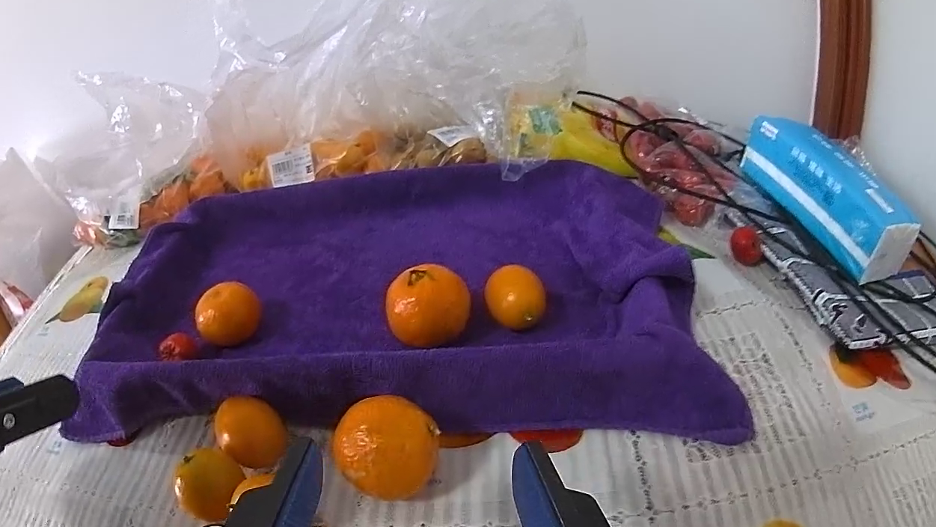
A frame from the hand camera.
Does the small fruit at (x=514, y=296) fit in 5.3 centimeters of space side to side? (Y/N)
Y
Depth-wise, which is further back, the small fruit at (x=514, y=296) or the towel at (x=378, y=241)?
towel
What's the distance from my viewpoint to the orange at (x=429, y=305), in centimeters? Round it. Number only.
23
